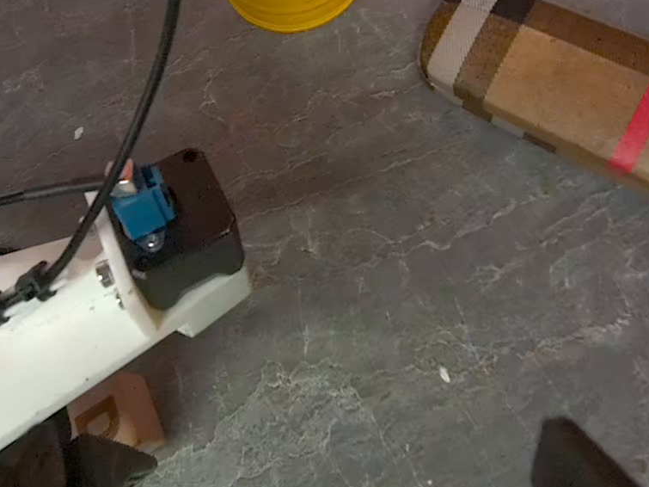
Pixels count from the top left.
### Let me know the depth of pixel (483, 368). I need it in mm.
approx. 273 millimetres

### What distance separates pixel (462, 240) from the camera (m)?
approx. 0.29 metres

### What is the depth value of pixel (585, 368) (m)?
approx. 0.27 metres

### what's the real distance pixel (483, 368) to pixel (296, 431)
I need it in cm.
approx. 9 centimetres

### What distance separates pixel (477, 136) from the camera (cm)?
approx. 30 centimetres

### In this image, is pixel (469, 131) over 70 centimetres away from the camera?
no

